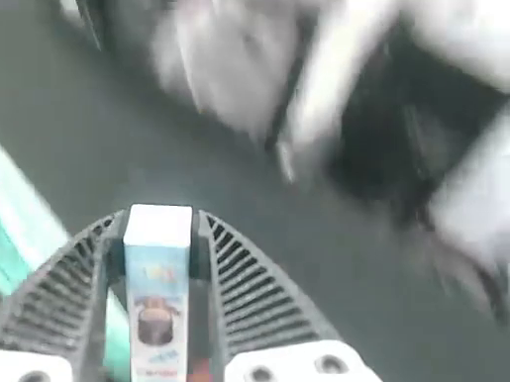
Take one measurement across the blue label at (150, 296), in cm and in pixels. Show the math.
Physical span ≈ 1.7 cm
Edge pixels: (127, 296), (188, 298)
Span in the image = √((188 − 127)² + (298 − 296)²) = 61 px
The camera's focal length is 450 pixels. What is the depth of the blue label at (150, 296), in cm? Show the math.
Distance from the camera = focal length × physical span ÷ span in the image = 450 × 1.7 ÷ 61 = 12.5 cm
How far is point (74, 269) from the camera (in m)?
0.099
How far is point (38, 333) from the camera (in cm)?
8.3
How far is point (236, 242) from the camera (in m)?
0.112
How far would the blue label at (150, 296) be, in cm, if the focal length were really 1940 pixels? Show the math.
Distance from the camera = focal length × physical span ÷ span in the image = 1940 × 1.7 ÷ 61 = 54.1 cm
